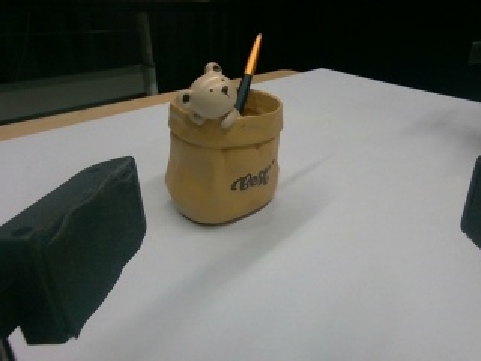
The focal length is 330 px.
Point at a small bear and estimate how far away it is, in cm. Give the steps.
Location: (209, 100)
Endpoints: (194, 81), (233, 121)
Apparent size = √((233 - 194)² + (121 - 81)²) = 56 px
Real size ≈ 3.1 cm
Distance from the camera = focal length · real size / apparent size = 330 · 3.1 / 56 = 18.3 cm
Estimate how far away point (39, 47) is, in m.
1.53
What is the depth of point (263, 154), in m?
0.22
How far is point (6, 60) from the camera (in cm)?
146.2
